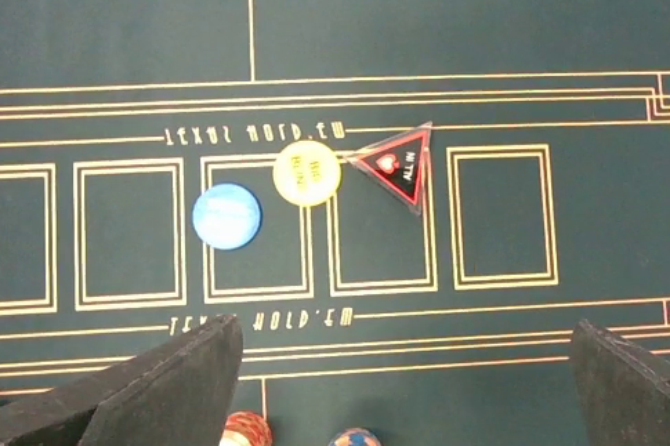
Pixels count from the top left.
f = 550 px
Must the round blue button disc at (x=227, y=214) go left or right to be in the horizontal centre of the picture? Answer: right
gripper needs to line up with the black-and-red all-in triangle. which way should it move sideways, left or right? Answer: left
Tell me: right or left, which direction moves the gripper toward the yellow-orange big-blind disc at (x=305, y=166)? Answer: left
